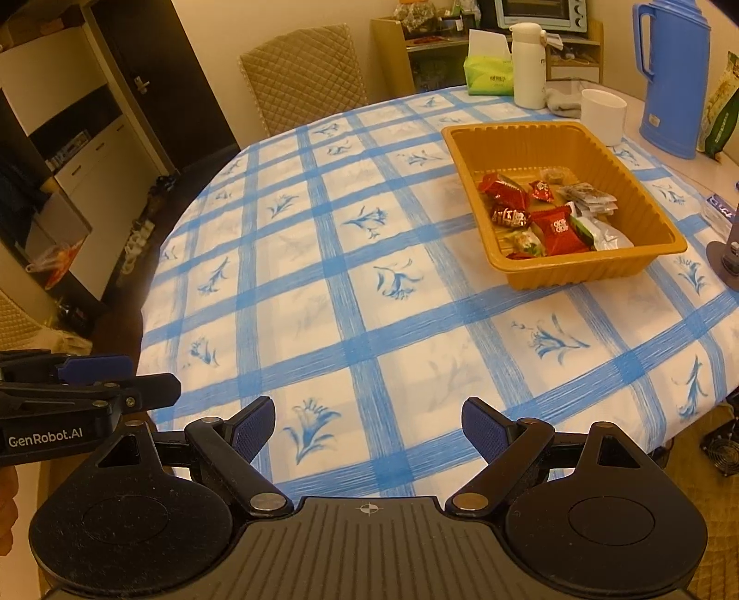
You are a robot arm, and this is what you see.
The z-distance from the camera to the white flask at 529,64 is 47.2 centimeters.
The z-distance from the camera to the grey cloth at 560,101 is 50.1 centimeters.
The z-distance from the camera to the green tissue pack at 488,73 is 57.3 centimeters.
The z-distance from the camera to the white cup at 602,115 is 38.8 centimeters.
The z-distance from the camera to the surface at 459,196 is 41.8 centimeters.
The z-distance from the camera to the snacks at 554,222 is 31.4 centimeters.
